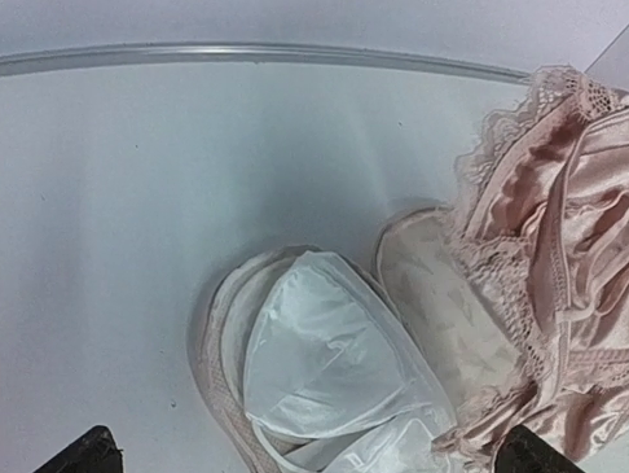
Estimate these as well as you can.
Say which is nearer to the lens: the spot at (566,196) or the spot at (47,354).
The spot at (566,196) is nearer the lens.
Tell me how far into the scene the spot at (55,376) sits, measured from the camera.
29.6 centimeters, roughly.
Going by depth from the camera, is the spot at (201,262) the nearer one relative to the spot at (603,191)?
nope
